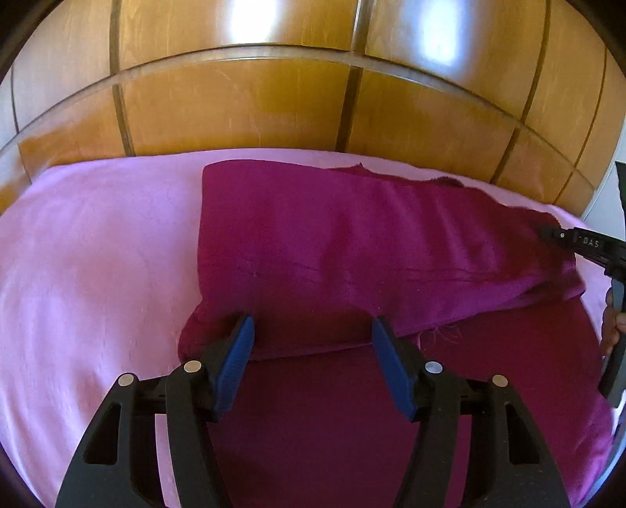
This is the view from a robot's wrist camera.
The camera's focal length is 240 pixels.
Input: How far is the glossy orange wooden headboard near column 243, row 109 beyond the spot at pixel column 339, row 217 as seen from the camera, in inches?
Output: By about 5.3 inches.
Input: Let me know the depth of the spot at pixel column 185, row 235. (Unit: inches)
Output: Roughly 7.3 inches from the viewpoint.
Input: depth from camera for the spot at pixel column 178, row 96
(Unit: inches)
Output: Approximately 10.4 inches.
Input: If you measured straight from the spot at pixel column 178, row 96 to the glossy orange wooden headboard near column 243, row 109 with a ruler, what would you get, in inches?
Output: I'd say 4.4 inches.
Input: How far is the spot at pixel column 206, row 210 from me, looking through this camera, in inches?
Output: The spot at pixel column 206, row 210 sits about 6.1 inches away.
Input: what's the real distance the spot at pixel column 206, row 210 to the spot at pixel column 226, row 363
(Unit: inches)
Output: Around 4.5 inches, point to point.
